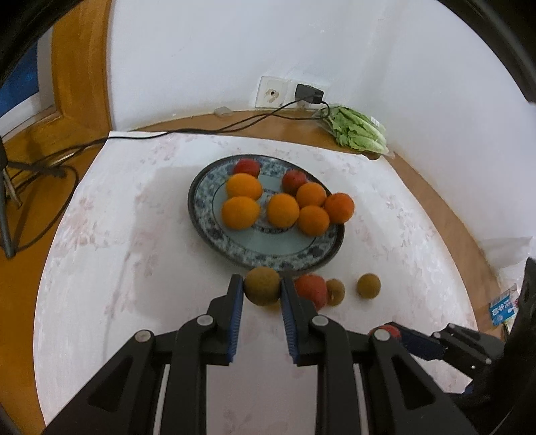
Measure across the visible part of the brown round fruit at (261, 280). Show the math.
Physical span ≈ 2.4 cm
Edge pixels: (260, 306), (263, 266)
Apparent span = sqrt((263 - 260)^2 + (306 - 266)^2) = 40 px
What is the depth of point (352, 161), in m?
0.379
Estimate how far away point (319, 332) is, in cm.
7.2
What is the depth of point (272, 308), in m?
0.165
